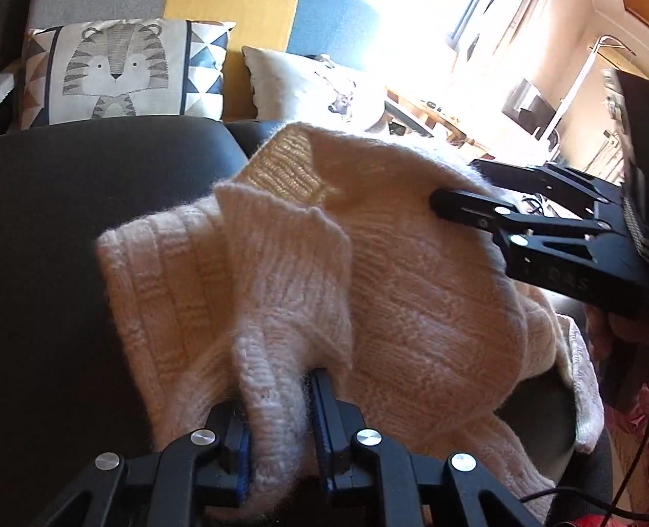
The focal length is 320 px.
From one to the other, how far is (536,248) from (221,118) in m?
0.849

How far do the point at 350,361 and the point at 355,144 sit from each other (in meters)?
0.106

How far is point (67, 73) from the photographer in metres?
0.418

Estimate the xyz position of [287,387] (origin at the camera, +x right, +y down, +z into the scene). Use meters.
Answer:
(-0.011, 0.038, 0.092)

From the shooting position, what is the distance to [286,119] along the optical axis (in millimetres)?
753

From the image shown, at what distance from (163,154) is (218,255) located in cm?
20.4

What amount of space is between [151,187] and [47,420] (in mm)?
194

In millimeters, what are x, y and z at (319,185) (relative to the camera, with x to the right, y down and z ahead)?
(-2, -39, 153)

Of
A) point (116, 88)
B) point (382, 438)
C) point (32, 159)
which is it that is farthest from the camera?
point (116, 88)

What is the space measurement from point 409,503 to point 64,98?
80.4 cm

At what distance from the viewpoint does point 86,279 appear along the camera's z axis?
150 millimetres

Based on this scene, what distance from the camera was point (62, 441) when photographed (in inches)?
3.48

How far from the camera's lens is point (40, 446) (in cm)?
8.0

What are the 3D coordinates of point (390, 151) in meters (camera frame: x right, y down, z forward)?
(0.035, -0.058, 0.155)

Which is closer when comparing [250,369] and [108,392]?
[250,369]

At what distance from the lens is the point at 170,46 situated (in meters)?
0.541

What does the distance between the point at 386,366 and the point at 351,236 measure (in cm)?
5.8

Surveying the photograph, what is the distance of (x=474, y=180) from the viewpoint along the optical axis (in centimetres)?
15.4

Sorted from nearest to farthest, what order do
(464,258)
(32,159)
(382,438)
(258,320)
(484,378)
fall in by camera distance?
(382,438), (258,320), (484,378), (464,258), (32,159)

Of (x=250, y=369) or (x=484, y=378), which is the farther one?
(x=484, y=378)

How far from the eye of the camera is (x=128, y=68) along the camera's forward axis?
504 millimetres

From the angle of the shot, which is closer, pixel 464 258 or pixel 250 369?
pixel 250 369

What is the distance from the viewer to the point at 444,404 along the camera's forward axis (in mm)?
122
